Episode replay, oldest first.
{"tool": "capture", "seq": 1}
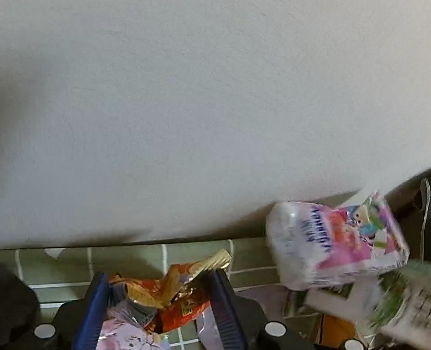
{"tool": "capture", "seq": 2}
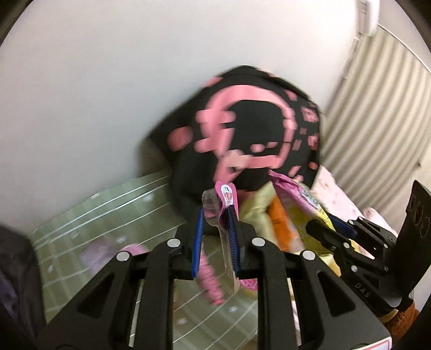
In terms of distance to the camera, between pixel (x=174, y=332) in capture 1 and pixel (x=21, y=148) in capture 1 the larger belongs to pixel (x=174, y=332) in capture 1.
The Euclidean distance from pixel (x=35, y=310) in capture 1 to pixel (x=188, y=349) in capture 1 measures 0.105 m.
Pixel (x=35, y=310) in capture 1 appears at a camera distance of 0.101 m.
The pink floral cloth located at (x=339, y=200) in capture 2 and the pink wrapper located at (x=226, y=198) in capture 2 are 1.586 m apart.
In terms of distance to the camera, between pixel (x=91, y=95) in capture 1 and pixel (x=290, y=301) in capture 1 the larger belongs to pixel (x=290, y=301) in capture 1.
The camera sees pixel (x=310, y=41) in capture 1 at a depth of 0.078 m.
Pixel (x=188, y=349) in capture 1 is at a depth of 0.158 m.
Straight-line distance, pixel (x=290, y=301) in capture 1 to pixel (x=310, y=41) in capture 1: 0.186 m.
